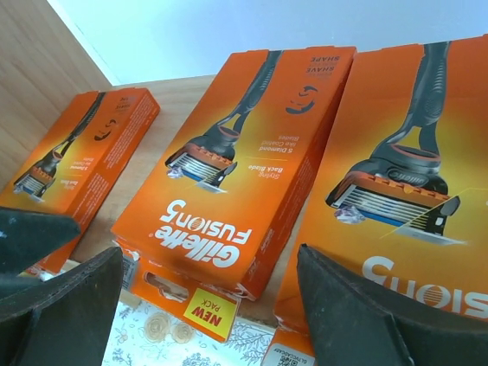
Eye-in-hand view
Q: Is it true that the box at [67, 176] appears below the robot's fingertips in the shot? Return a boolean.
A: False.
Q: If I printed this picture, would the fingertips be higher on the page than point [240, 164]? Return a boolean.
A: False.
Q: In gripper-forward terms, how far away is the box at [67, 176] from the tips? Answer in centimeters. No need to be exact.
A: It's 11 cm.
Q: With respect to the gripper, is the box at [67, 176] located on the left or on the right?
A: It's left for the box at [67, 176].
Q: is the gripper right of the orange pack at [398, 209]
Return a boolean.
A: False
